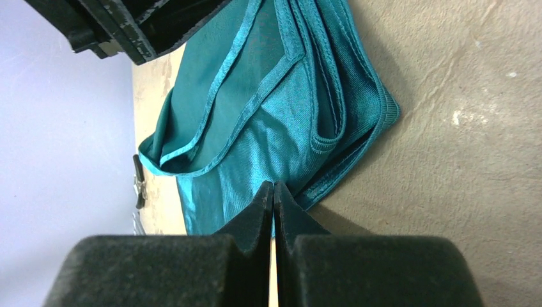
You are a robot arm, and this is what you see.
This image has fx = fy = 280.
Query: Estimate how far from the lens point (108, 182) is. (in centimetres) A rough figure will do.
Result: 63
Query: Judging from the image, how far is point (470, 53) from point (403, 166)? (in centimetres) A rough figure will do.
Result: 4
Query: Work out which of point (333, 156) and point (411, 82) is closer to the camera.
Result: point (411, 82)
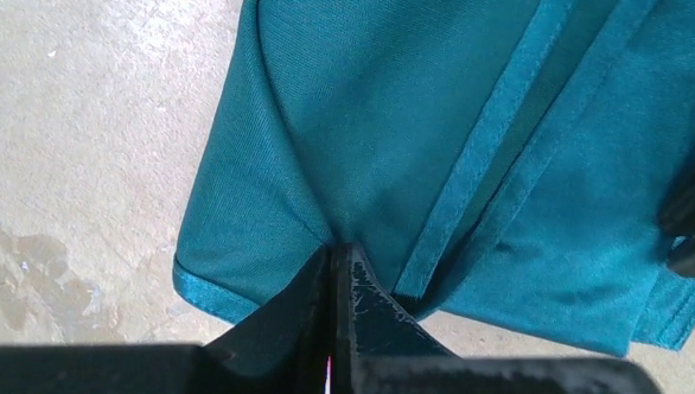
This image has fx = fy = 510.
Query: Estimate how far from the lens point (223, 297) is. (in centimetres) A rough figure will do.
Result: 16
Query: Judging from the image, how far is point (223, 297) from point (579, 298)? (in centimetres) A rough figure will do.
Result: 11
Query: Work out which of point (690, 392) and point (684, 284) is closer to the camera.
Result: point (684, 284)
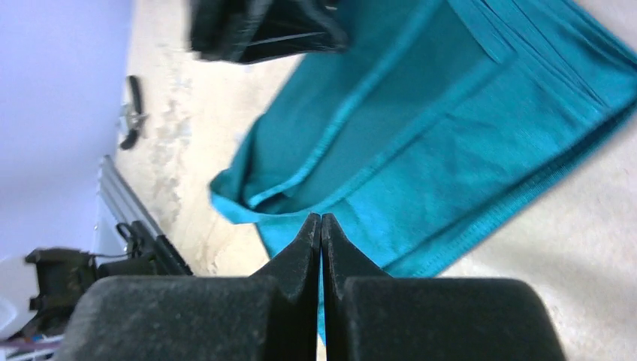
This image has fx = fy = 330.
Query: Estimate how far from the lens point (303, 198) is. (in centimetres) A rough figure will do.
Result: 26
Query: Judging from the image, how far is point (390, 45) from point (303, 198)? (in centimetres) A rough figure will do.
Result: 13
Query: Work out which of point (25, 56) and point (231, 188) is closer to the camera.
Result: point (231, 188)
